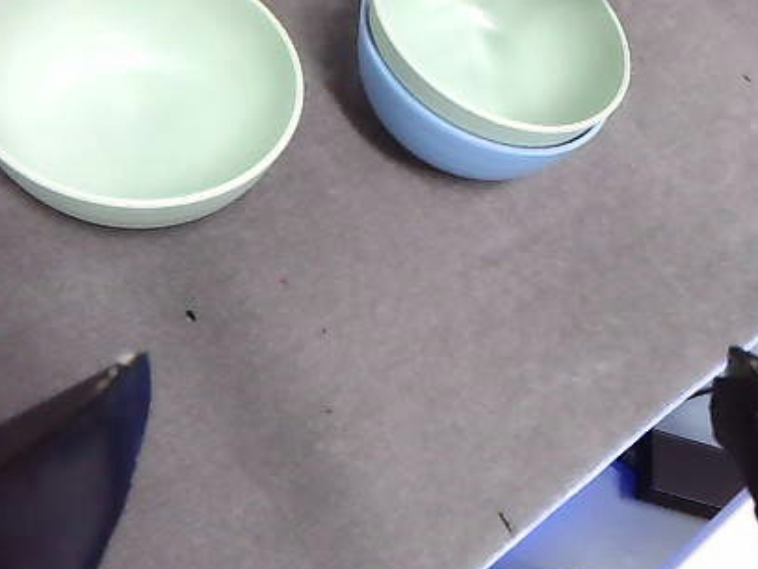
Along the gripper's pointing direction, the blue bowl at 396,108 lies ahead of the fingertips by 27 cm.
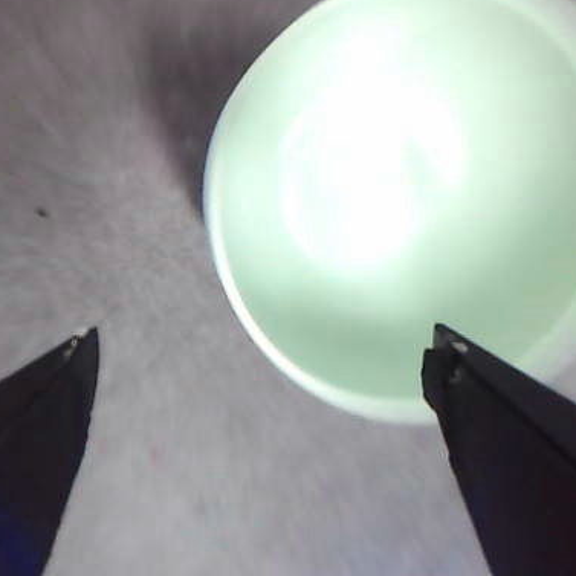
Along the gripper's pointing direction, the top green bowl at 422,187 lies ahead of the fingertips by 16 cm.
